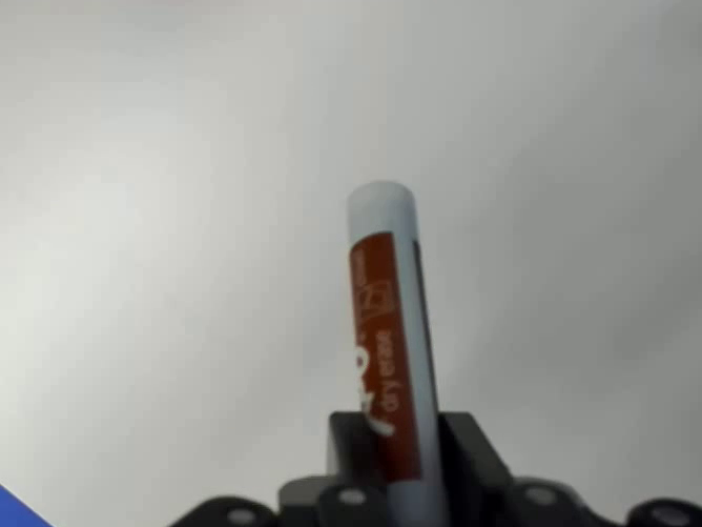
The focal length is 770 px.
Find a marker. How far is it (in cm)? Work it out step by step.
Position in the image: (394, 364)
Edges: (363, 412), (436, 403)
Span in pixels = √((436 − 363)² + (412 − 403)²) = 74 px
Actual span ≈ 1.5 cm
Distance = focal length × actual span ÷ span in pixels = 770 × 1.5 ÷ 74 = 15.6 cm
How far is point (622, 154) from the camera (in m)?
0.320
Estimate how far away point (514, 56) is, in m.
0.316
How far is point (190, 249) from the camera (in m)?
0.347
